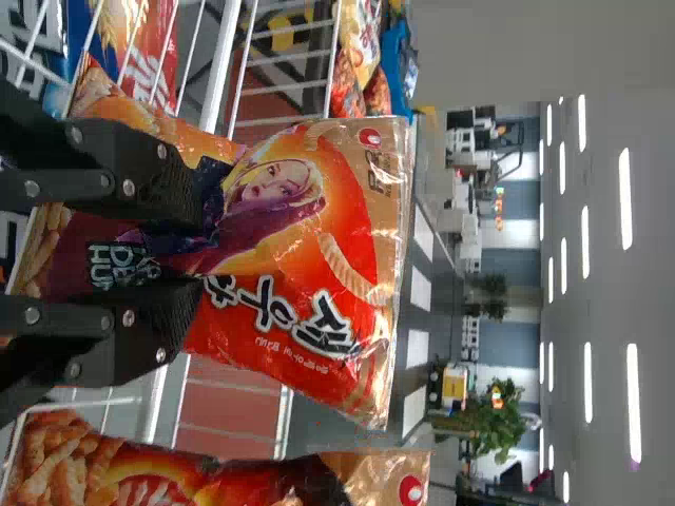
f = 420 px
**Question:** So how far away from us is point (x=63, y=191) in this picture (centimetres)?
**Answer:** 10.6 centimetres

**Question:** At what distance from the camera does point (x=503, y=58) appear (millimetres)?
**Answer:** 1856 millimetres

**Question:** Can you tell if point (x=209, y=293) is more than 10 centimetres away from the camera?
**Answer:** yes

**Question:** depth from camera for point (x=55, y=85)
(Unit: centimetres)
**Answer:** 24.1 centimetres

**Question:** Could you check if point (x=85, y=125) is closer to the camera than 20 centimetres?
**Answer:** yes

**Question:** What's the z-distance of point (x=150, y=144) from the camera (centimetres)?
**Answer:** 13.1 centimetres

